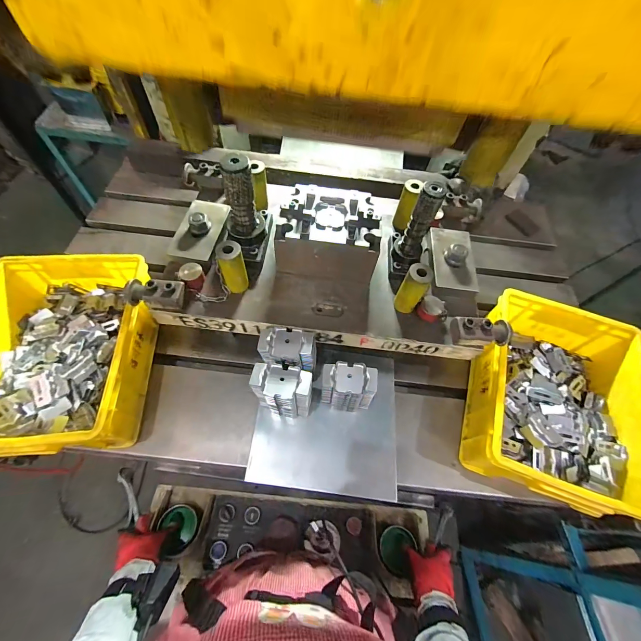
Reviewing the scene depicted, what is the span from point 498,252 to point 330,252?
56.1 cm

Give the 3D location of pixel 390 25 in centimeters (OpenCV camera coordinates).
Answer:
(2.5, -10.6, 11.3)

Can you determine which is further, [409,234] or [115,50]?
[409,234]

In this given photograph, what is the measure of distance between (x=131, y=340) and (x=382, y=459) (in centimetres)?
48.9

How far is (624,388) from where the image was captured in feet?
1.901

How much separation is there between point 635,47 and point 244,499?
76.1 cm

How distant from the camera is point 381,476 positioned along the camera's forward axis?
0.560 m

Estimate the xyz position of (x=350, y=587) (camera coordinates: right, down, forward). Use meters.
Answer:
(0.041, 0.364, 0.426)

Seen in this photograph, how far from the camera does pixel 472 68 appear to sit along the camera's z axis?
0.395 ft

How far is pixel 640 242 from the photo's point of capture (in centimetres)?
148.9

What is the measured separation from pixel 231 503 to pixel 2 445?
15.15 inches

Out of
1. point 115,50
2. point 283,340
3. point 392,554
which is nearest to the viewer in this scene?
point 115,50

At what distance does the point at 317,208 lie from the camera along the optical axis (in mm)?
565

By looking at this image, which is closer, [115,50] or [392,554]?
[115,50]

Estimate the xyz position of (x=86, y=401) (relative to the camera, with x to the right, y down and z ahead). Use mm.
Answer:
(-375, 129, 500)

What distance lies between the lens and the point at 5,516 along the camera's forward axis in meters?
1.342

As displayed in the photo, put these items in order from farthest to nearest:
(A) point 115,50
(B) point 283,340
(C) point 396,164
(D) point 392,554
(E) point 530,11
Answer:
(C) point 396,164 > (D) point 392,554 > (B) point 283,340 > (A) point 115,50 > (E) point 530,11

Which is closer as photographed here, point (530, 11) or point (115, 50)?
point (530, 11)

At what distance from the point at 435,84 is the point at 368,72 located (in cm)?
2.8

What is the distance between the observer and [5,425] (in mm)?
482

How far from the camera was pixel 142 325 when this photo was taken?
61.8 cm

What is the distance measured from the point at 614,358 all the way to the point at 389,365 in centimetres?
44.2

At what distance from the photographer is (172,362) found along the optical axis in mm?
682
